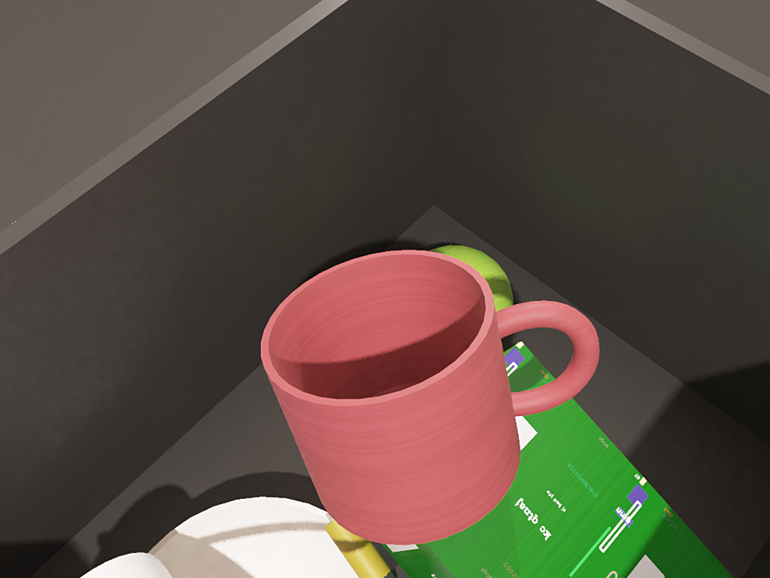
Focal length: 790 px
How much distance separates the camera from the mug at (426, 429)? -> ~27.0 cm.
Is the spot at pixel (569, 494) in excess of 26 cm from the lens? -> Yes.
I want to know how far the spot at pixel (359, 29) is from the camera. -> ~35.9 cm.
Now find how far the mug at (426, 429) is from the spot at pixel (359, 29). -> ~18.9 cm.
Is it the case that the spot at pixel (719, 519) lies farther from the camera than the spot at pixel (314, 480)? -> Yes.
